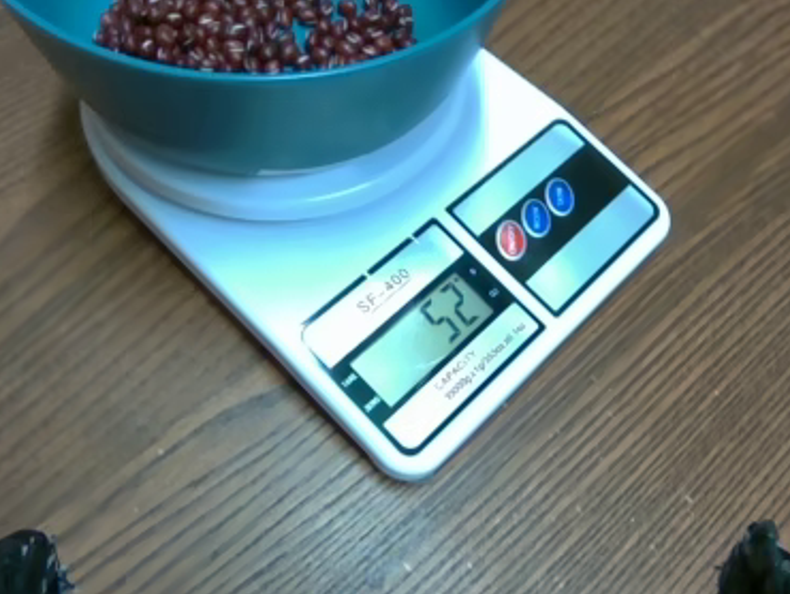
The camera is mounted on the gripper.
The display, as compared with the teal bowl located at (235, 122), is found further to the right in the image.
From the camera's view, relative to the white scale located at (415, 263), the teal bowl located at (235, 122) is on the left.
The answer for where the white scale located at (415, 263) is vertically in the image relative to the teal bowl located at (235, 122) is down.
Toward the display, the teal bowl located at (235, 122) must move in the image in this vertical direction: down.
